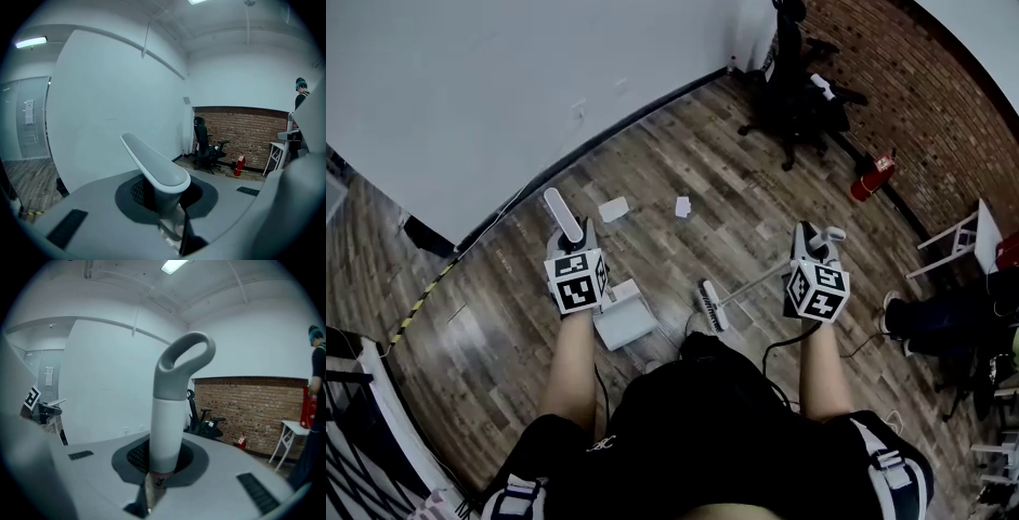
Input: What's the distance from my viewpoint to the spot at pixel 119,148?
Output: 838mm
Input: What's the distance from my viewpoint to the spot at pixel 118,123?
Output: 806mm
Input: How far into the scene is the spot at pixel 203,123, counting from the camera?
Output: 1196mm
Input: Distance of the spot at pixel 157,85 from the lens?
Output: 1142mm
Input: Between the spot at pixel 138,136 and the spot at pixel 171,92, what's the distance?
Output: 1066mm
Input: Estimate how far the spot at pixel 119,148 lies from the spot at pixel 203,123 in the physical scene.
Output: 1287mm
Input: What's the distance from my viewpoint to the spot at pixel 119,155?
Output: 842mm
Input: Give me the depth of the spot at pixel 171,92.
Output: 1435mm
